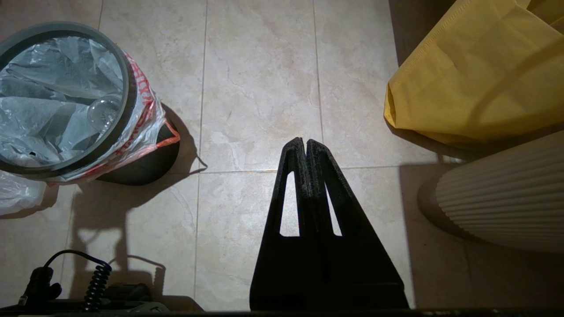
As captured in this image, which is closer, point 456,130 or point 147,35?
point 456,130

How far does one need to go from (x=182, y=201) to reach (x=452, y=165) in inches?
26.09

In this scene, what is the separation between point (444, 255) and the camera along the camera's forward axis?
2.095ft

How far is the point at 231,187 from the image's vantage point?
0.685 metres

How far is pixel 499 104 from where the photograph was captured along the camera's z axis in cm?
45.9

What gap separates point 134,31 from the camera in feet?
2.558

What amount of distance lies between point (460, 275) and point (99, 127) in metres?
0.788

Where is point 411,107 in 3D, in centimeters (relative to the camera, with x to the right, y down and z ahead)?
(27.9, -11.4, 61.0)

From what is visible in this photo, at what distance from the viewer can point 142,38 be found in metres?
0.775

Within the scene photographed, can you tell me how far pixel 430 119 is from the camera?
0.579 m

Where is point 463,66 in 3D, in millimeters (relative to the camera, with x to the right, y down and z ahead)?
(307, -159, 475)

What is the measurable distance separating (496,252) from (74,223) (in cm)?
99.3

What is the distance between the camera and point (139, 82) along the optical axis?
468 millimetres

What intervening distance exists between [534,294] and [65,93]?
106.0cm

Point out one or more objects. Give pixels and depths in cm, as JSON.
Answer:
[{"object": "black bin", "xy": [145, 165], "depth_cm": 60.6}, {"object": "yellow fabric bag", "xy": [476, 74], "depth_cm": 46.3}, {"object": "full trash bag", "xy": [49, 101], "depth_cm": 52.0}]

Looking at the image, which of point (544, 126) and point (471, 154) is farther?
point (471, 154)

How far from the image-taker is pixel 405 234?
25.63 inches

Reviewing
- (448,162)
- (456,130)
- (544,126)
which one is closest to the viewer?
(544,126)
